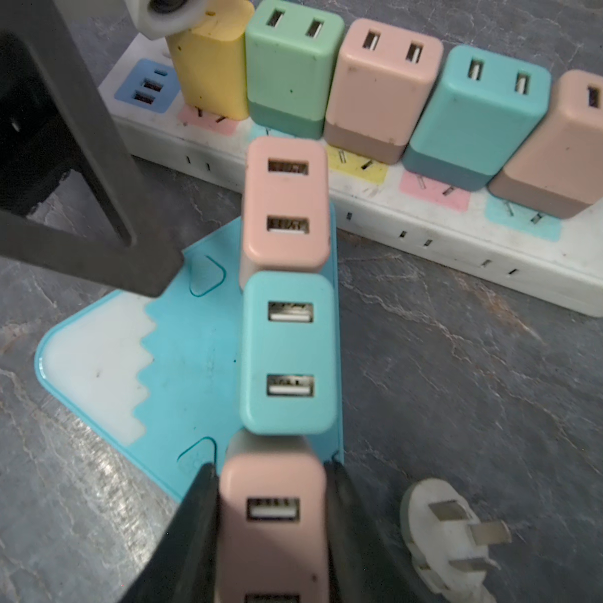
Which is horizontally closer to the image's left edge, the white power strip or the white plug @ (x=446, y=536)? the white plug
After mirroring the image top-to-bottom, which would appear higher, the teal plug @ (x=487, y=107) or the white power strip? the white power strip
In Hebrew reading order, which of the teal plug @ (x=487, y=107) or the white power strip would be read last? the teal plug
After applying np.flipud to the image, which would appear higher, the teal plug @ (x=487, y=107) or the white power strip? the white power strip
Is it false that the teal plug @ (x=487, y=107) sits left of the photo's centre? yes
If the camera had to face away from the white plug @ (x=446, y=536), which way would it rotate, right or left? left
